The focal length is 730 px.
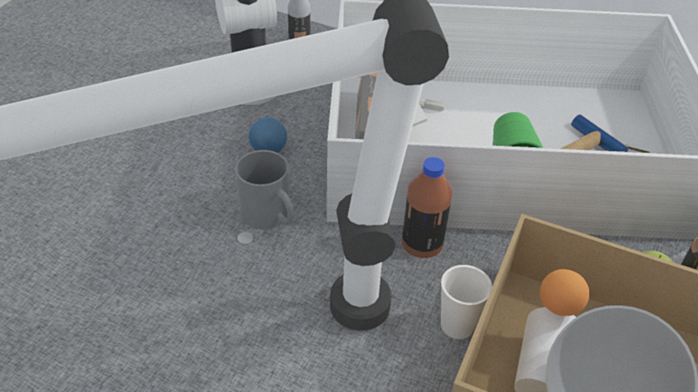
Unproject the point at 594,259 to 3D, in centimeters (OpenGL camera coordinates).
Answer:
(34.2, -8.9, -102.6)

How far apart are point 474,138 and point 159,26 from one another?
2.383ft

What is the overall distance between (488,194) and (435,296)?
0.582 ft

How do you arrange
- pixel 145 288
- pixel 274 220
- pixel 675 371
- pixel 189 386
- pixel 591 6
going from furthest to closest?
pixel 591 6, pixel 274 220, pixel 145 288, pixel 189 386, pixel 675 371

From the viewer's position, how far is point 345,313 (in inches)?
39.79

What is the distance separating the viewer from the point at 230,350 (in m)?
1.00

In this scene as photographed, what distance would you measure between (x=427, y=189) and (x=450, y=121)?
35.3cm

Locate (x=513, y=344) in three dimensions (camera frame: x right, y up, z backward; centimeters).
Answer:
(22.8, -20.7, -101.7)

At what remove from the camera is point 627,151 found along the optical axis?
1.30 meters

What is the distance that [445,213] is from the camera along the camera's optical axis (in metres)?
1.07

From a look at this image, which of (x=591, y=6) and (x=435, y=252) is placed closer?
(x=435, y=252)

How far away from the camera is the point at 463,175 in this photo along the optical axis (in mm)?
1094

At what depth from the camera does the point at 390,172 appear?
84.4cm

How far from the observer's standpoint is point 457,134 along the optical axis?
133.7 cm

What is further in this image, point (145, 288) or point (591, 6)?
point (591, 6)

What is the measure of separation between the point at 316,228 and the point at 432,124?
0.34m

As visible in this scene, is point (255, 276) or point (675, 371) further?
point (255, 276)

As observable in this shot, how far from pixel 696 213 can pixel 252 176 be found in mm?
695

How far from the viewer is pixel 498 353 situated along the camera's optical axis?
100.7 cm

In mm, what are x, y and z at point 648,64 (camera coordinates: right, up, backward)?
(574, 252, -1408)

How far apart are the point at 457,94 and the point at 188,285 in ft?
2.14

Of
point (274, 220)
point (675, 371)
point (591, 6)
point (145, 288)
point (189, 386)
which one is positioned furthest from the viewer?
point (591, 6)

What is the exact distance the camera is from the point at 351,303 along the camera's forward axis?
101.8 cm
